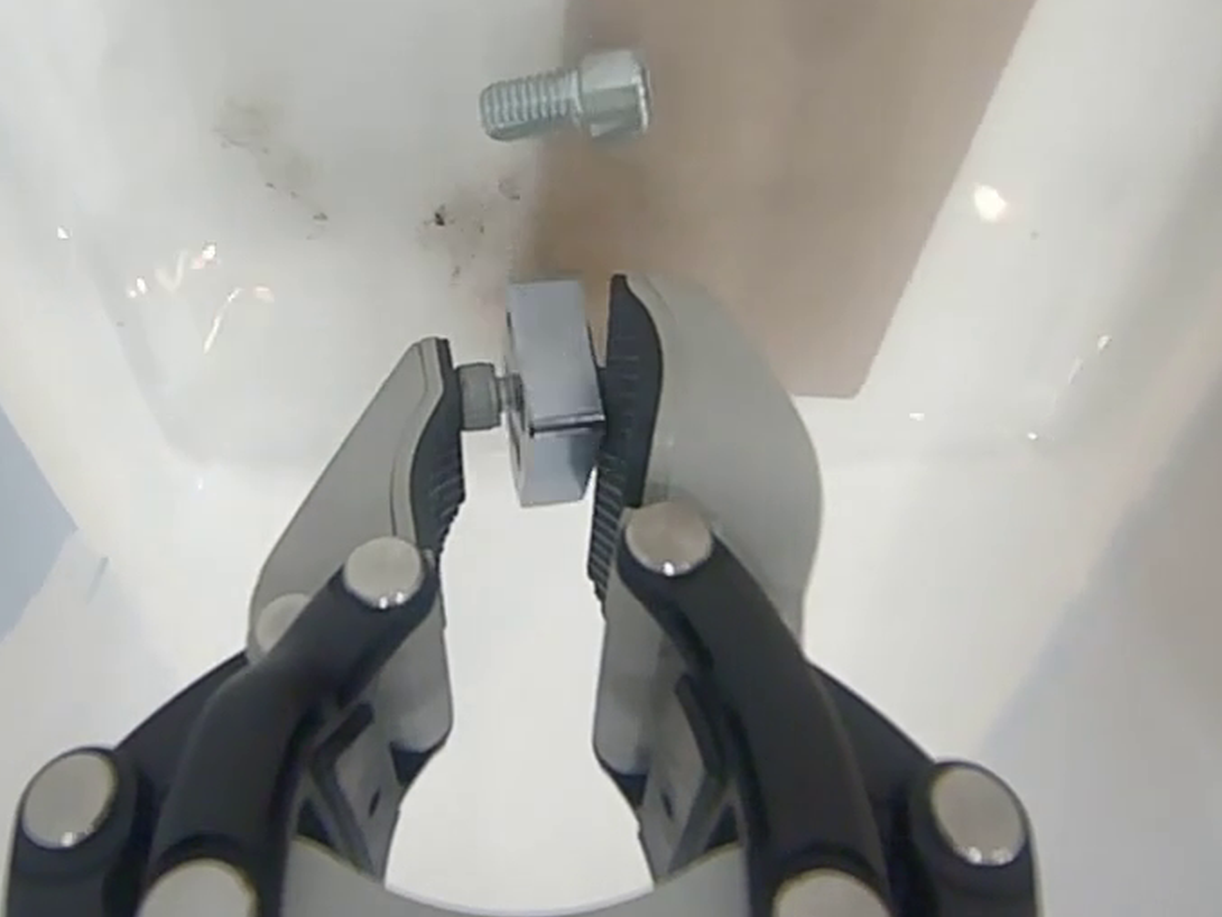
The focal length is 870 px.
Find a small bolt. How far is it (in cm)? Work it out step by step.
Location: (600, 96)
Opposite edges: (481, 96), (648, 96)
Size in pixels = 648 - 481 = 167 px
Physical size ≈ 2.2 cm
Distance from the camera = focal length * physical size / size in pixels = 870 * 2.2 / 167 = 11.5 cm
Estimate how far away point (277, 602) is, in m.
0.086
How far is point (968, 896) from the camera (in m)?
0.064
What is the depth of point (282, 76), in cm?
11.4
